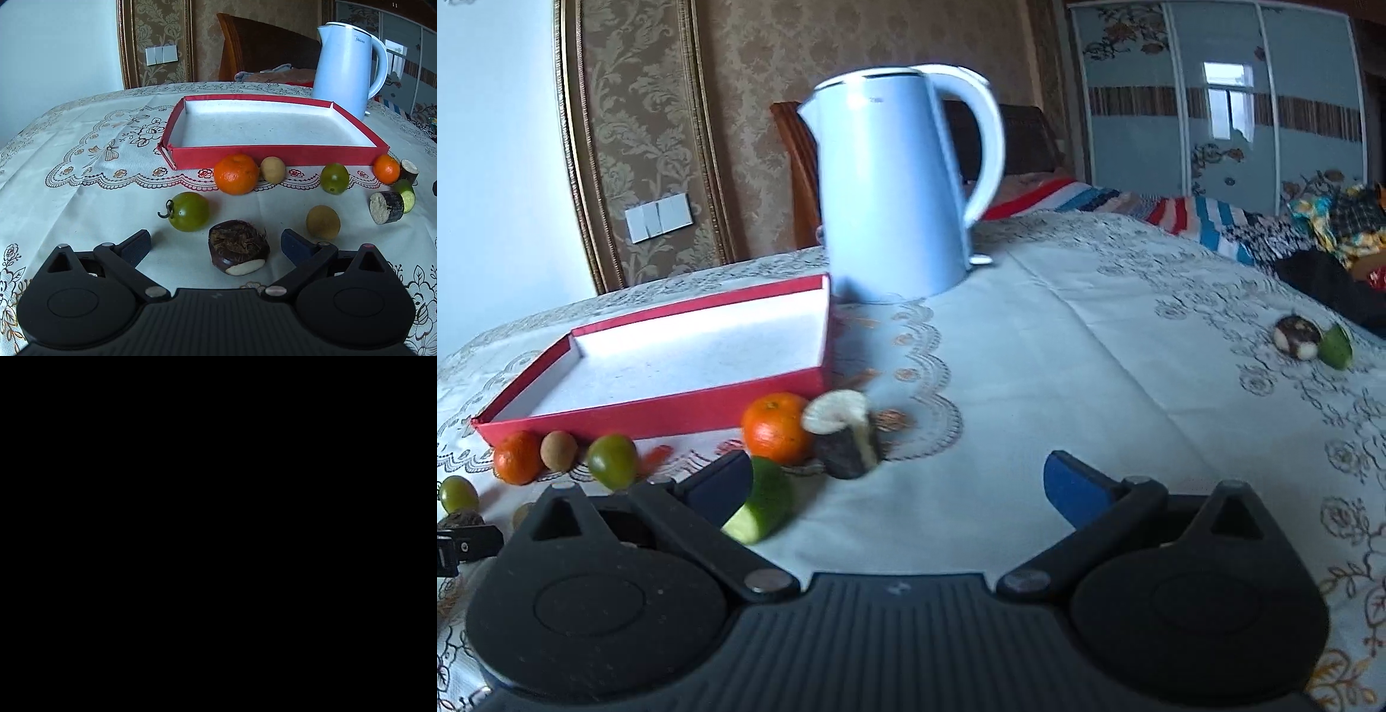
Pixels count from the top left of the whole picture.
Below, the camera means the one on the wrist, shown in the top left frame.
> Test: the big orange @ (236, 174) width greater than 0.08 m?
No.
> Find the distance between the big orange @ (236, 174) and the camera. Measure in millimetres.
187
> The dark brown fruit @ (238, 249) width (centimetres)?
3.9
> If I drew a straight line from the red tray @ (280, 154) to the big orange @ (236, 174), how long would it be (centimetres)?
7.0
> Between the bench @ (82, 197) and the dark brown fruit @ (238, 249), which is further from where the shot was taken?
bench
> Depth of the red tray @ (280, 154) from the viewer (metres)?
0.223
